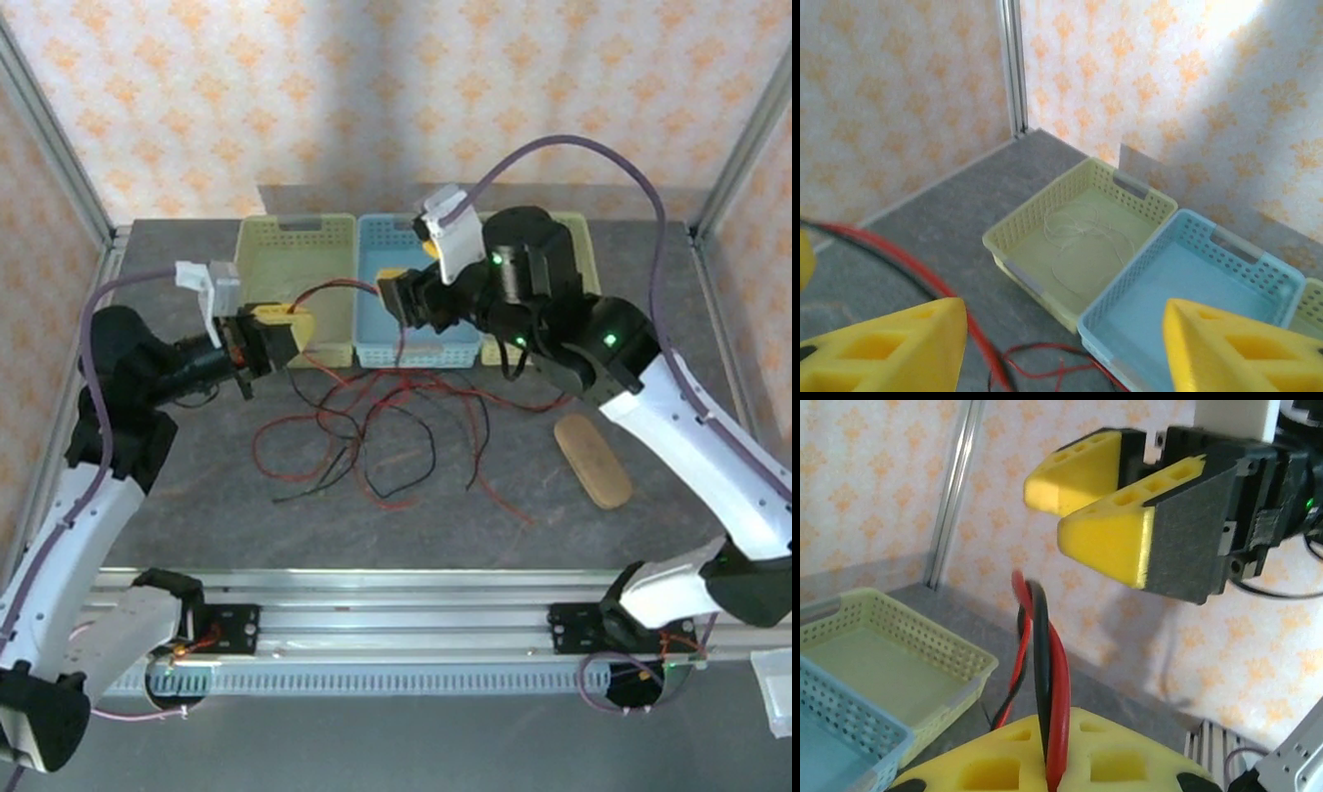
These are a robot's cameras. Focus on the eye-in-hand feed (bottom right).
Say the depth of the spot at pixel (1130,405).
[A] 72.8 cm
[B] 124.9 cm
A
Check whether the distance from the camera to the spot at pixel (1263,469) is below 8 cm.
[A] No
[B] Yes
A
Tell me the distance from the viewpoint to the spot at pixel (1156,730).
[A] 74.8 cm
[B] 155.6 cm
A
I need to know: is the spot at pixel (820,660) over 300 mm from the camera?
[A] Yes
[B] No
A
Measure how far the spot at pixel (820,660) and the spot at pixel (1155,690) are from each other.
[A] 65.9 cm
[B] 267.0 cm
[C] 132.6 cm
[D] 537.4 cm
A
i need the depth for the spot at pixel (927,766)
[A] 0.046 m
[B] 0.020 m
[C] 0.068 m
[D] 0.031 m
C
